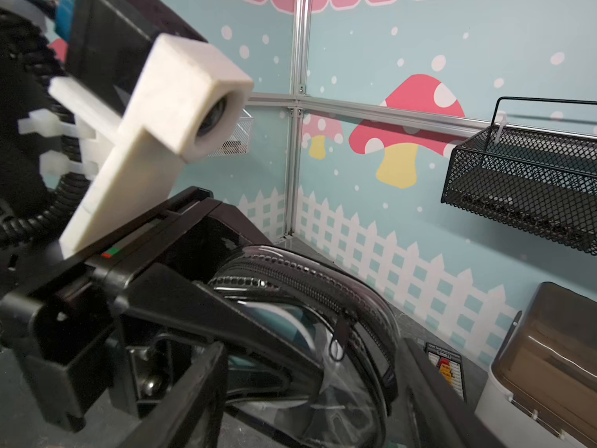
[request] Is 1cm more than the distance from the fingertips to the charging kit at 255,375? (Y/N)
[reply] N
